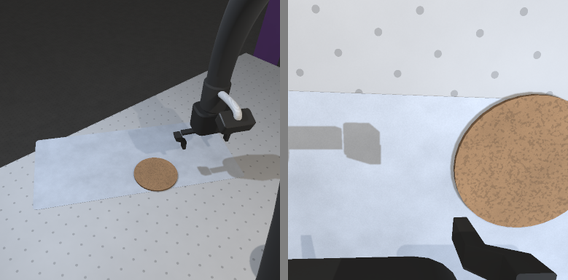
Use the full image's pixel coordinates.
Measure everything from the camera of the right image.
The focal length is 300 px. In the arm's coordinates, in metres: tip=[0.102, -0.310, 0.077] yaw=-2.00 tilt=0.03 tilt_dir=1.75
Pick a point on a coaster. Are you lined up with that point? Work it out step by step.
Coaster: pixel (518, 161)
Going straight down, the gripper lands at: (366, 172)
Offset right in the image ≈ 0.105 m
Offset up in the image ≈ 0.010 m
Image right, in the arm's axes = (cos(yaw), sin(yaw)) = (cos(-2.00), sin(-2.00)) = (-0.416, -0.909)
Image up, in the arm's axes = (-sin(yaw), cos(yaw)) = (0.909, -0.416)
Move = offset right × image right + offset up × image up = 0.105 × (-0.416, -0.909) + 0.010 × (0.909, -0.416) = (-0.035, -0.100) m
Target = tip + move = (0.102, -0.310) + (-0.035, -0.100) = (0.067, -0.410) m
Length of the move = √((-0.035)² + (-0.100)²) = 0.106 m
Lined up (within 0.02 m)? 0.106 ≥ 0.02, so no
